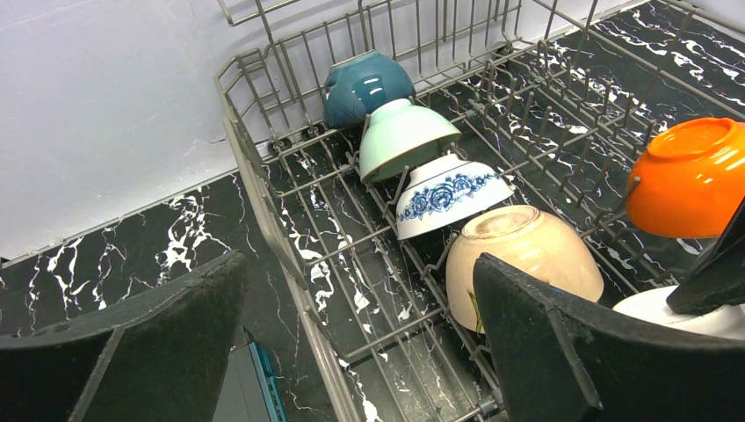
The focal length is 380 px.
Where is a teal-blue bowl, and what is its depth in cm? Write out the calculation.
Location: (365, 86)
Edges: (323, 105), (402, 67)
Span in the image = sqrt((402 - 323)^2 + (105 - 67)^2) = 88 px
Real span ≈ 10.6 cm
Depth = focal length * real span / span in the image = 380 * 10.6 / 88 = 45.8 cm
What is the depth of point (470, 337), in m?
0.369
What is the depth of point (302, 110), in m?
0.532
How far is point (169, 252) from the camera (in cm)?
46.7
